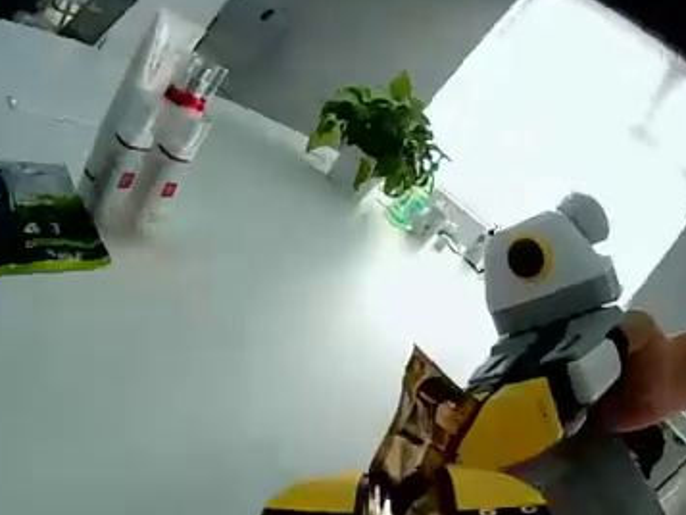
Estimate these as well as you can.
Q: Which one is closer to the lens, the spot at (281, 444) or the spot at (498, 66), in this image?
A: the spot at (281, 444)
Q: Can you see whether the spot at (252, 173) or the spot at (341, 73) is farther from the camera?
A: the spot at (341, 73)
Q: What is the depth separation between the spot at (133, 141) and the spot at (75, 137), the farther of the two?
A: about 12.5 cm
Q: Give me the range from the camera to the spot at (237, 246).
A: about 45.1 cm
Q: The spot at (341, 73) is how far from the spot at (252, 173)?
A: about 231.0 cm
